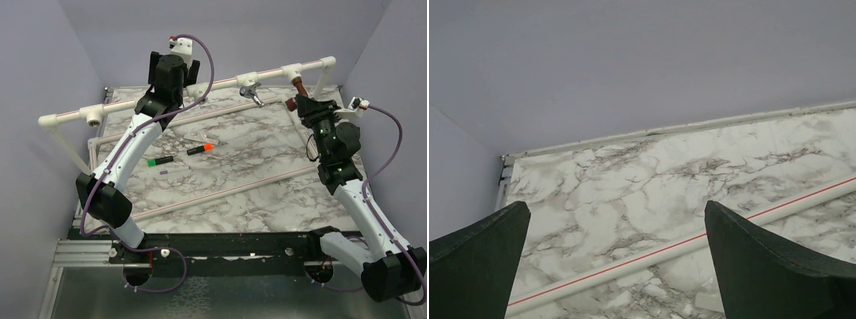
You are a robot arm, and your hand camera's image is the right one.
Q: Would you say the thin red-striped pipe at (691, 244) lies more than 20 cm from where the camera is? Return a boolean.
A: True
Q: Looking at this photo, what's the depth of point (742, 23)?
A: 41.3 cm or so.
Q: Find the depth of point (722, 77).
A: Depth: 49.9 cm.
